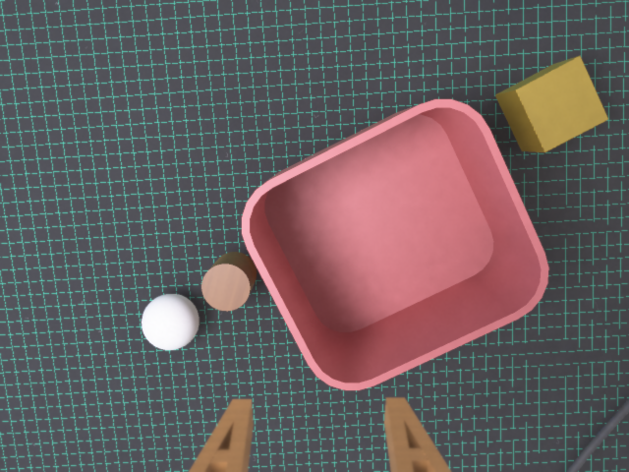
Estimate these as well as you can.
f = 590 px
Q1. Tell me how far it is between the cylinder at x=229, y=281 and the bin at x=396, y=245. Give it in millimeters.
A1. 101

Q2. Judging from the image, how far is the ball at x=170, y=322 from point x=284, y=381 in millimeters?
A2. 84

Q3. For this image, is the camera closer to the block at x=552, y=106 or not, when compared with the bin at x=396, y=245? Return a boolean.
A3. True

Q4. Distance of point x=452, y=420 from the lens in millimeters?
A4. 368

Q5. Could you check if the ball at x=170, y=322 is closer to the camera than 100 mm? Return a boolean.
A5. False

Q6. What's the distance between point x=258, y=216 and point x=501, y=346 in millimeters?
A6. 171

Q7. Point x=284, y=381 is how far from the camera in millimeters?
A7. 365

